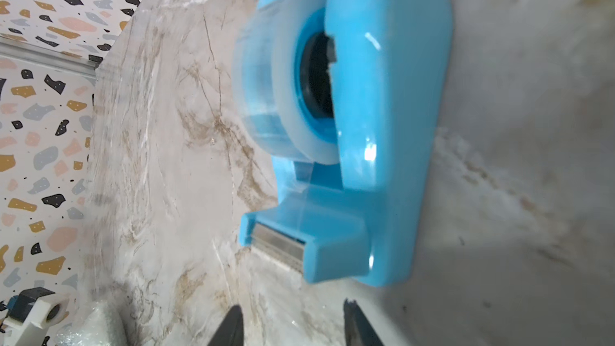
[INFO] in-plane offset from the tool axis to the blue tape dispenser at x=366, y=109: 0.7 inches to the right, 2.7 inches up
